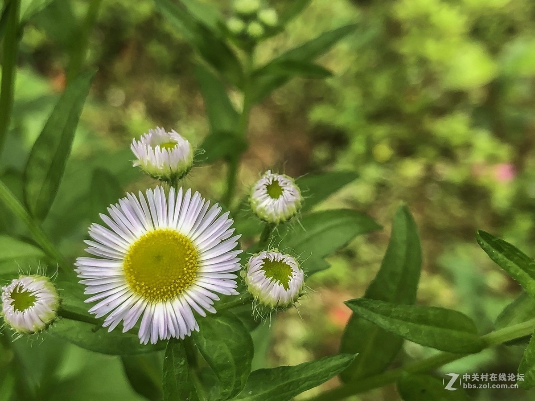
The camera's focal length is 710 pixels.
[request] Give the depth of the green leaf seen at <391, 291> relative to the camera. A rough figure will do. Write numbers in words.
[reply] Ten centimetres.
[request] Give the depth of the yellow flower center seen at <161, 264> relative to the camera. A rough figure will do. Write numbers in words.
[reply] Nine centimetres.
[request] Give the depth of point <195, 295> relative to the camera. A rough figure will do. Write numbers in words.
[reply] Eight centimetres.
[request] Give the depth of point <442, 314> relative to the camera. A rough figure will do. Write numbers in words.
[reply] Nine centimetres.
